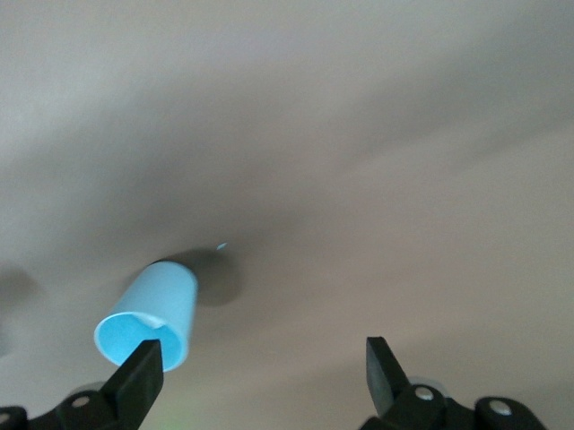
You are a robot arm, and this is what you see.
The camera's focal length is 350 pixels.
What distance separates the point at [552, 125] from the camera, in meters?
0.276 m
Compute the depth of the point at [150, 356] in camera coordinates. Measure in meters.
0.136 m
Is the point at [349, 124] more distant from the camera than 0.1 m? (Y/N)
Y
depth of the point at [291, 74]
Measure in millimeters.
261 mm
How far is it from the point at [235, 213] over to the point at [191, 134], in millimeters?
80 mm
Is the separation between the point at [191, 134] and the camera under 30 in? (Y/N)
Y
